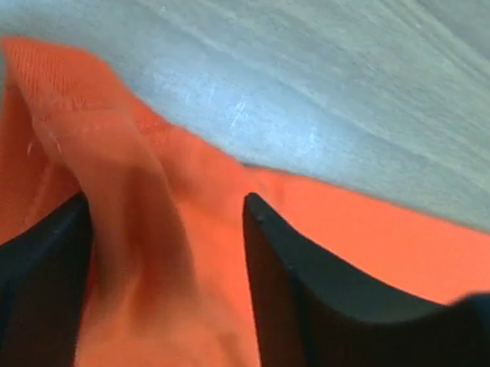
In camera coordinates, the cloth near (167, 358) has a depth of 7in.
